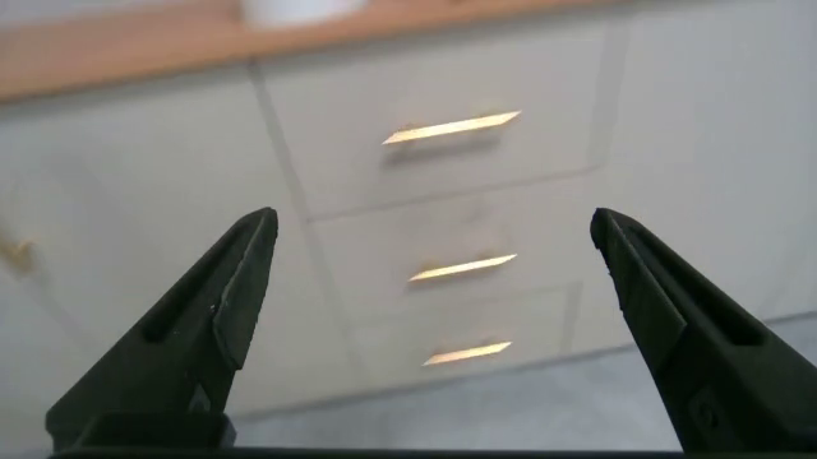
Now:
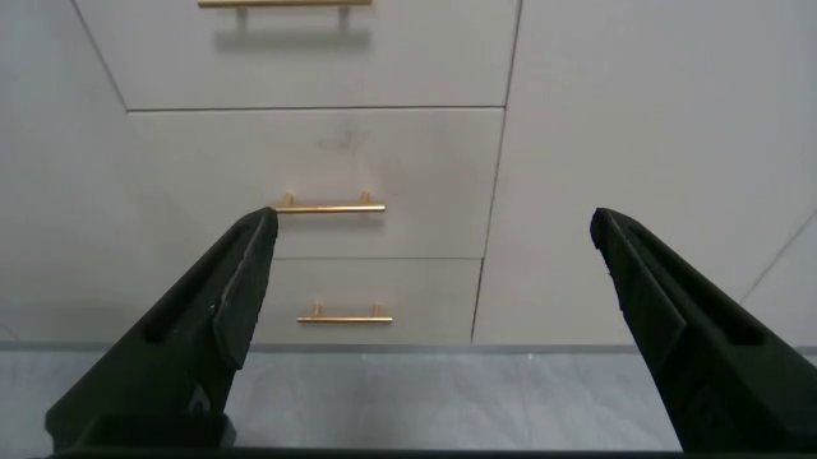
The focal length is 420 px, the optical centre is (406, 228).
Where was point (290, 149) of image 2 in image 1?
[435, 229]
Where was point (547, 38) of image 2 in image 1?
[619, 122]
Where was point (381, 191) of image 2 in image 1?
[501, 248]
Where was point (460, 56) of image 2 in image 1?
[562, 144]
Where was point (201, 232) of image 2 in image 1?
[354, 306]
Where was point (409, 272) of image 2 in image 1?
[516, 304]
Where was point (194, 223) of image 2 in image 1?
[350, 300]
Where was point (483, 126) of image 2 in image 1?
[576, 186]
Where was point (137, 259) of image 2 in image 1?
[296, 339]
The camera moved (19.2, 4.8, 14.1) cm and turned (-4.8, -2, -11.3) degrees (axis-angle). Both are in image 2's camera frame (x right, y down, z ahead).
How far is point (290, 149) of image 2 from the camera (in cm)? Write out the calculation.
Same point in image 1: (435, 229)
Lens distortion: small
Without the rotation = (435, 229) rotated by (4.8, 2, 11.3) degrees = (452, 201)
Parallax in x = 452 - 290 = 162 px
Pixels from centre = 452 - 406 = 46 px
Depth = (focal length × move right - pixels from centre × move ahead) / parallax = (420 × 19.2 - 46 × 14.1) / 162 = (8064 - 648.6) / 162 = 7415.4 / 162 = 45.8 cm
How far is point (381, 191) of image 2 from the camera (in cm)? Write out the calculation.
Same point in image 1: (501, 248)
Lens distortion: small
Without the rotation = (501, 248) rotated by (4.8, 2, 11.3) degrees = (514, 233)
Parallax in x = 514 - 381 = 133 px
Pixels from centre = 514 - 406 = 108 px
Depth = (focal length × move right - pixels from centre × move ahead) / parallax = (420 × 19.2 - 108 × 14.1) / 133 = (8064 - 1522.8) / 133 = 6541.2 / 133 = 49.2 cm
